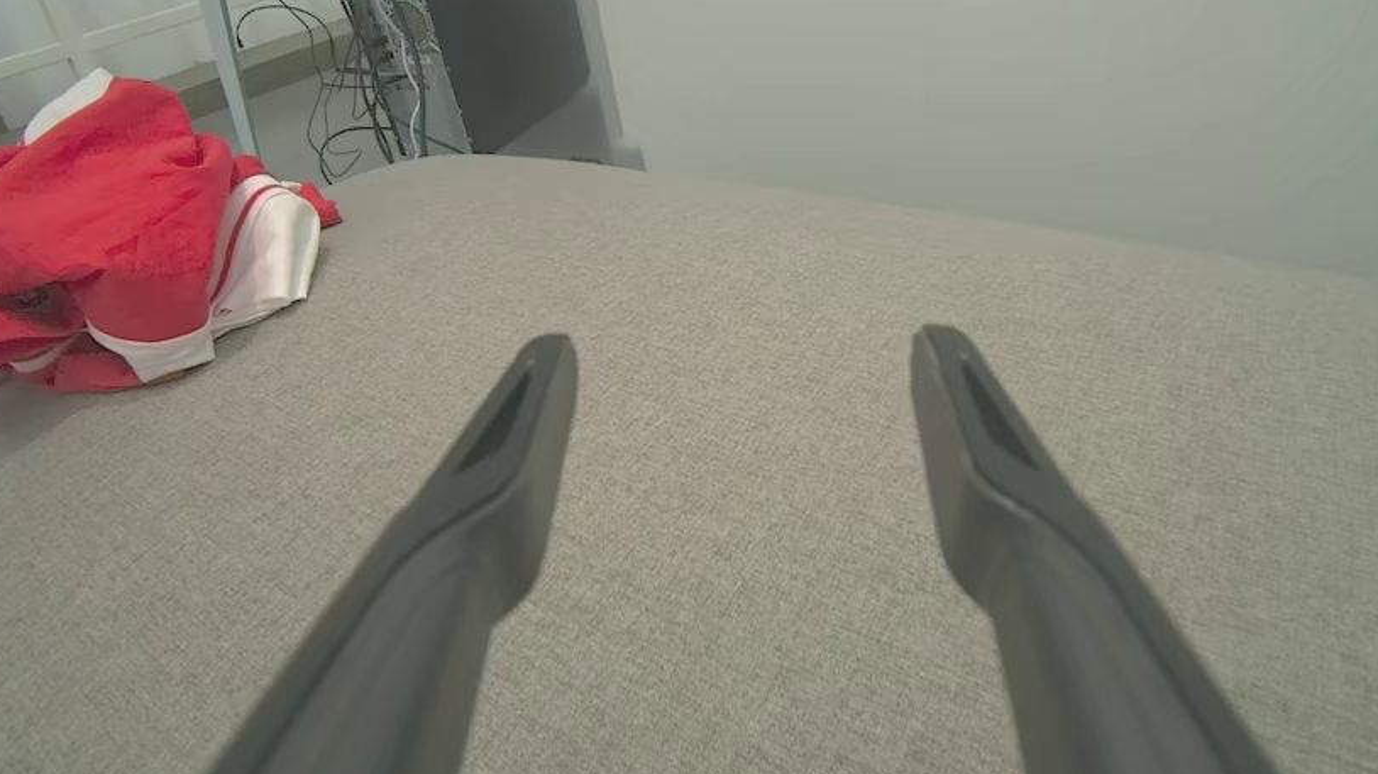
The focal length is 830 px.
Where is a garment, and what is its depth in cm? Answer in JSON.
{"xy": [90, 241], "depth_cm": 33.9}
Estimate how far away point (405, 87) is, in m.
1.628
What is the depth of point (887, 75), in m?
0.750
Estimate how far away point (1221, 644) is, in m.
0.202
